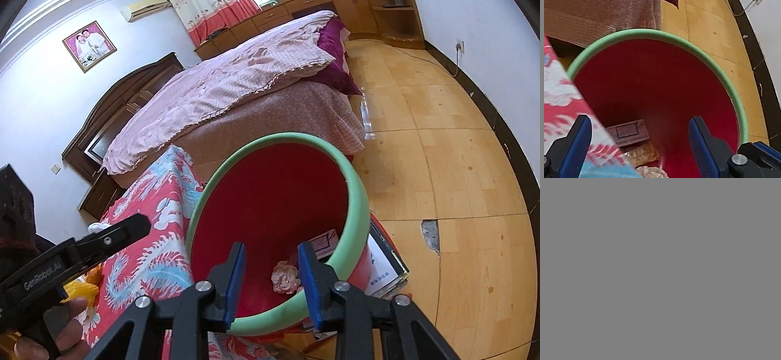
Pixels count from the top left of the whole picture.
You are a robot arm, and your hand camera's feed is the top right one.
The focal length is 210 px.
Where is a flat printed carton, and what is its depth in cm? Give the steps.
Pixel: (628, 132)
Edge pixels: (625, 122), (631, 145)
Size in pixels = sqrt((631 - 625)^2 + (145 - 122)^2) = 24 px
Physical size: about 5.2 cm
Depth = focal length * physical size / size in pixels = 210 * 5.2 / 24 = 45.5 cm
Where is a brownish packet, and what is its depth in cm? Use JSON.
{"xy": [642, 153], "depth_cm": 42.1}
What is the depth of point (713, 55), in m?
1.225
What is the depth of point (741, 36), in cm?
151.2
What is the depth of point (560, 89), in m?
0.182
